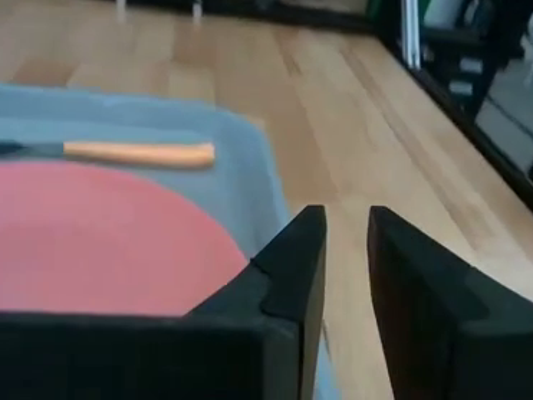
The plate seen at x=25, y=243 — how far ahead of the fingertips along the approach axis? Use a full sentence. Moving straight along its axis, the tool tip reaches the level of the plate seen at x=25, y=243 after 5.2 inches.
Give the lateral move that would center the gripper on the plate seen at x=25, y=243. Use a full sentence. Laterally, the plate seen at x=25, y=243 lies away from the gripper tips by 6.7 inches to the left.
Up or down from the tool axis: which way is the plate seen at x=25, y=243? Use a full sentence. To aim directly at the plate seen at x=25, y=243, the end effector must shift, in its own frame, down.
